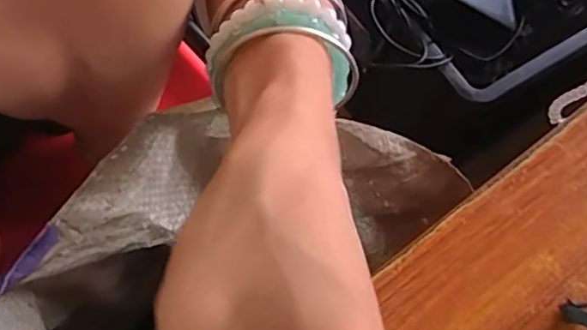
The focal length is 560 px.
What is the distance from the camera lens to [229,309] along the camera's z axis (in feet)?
0.432

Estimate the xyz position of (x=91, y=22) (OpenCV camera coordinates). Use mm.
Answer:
(-70, -48, 195)

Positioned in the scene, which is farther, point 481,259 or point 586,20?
point 586,20

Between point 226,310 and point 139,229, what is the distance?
169 millimetres

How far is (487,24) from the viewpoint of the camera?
2.167 ft

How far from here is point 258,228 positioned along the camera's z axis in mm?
139

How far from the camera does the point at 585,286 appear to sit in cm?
25.2

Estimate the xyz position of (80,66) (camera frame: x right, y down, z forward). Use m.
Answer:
(-0.085, -0.039, 0.224)

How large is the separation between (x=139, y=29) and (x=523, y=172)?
0.184m

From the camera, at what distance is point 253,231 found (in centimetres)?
13.9

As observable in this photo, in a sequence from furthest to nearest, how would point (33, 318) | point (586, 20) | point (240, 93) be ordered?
point (586, 20) → point (33, 318) → point (240, 93)

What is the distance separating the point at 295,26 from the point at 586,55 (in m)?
0.724

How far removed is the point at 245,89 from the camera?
20.1cm

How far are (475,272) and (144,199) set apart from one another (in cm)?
16.1

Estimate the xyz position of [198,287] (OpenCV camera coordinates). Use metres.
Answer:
(-0.023, 0.030, 0.134)

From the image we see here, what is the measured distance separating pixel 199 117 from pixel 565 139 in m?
0.191

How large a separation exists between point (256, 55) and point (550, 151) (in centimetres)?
15.6

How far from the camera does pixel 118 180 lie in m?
0.266

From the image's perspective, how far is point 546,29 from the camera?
0.711m

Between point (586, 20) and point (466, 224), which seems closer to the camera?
point (466, 224)

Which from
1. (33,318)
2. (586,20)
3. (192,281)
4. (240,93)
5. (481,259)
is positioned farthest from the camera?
(586,20)

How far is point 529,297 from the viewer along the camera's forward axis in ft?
0.812

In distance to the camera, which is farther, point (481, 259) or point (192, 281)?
point (481, 259)
